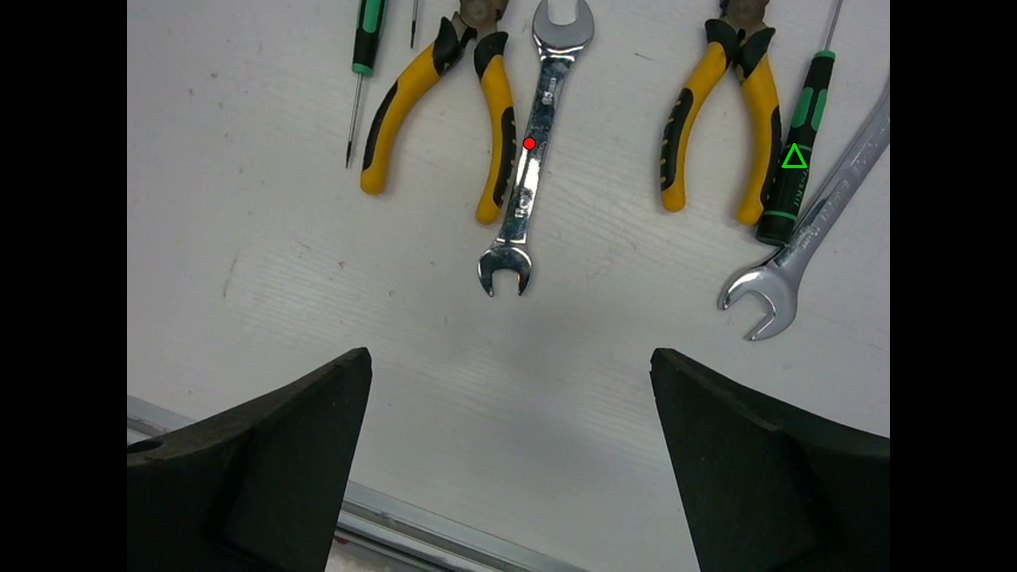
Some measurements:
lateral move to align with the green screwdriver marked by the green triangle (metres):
right: 0.141
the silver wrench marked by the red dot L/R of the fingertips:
right
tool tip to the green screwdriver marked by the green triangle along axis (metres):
0.118
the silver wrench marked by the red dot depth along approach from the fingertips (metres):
0.136
